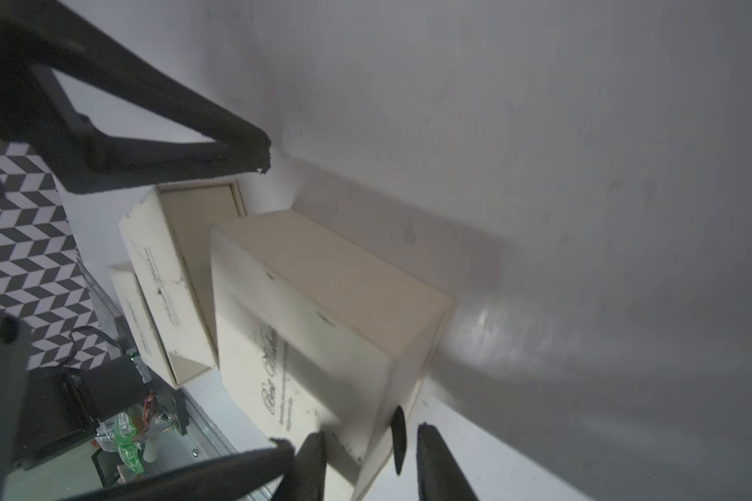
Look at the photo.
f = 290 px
the cream drawer-style jewelry box located at [321, 319] from gripper fingertips: 0.043 meters
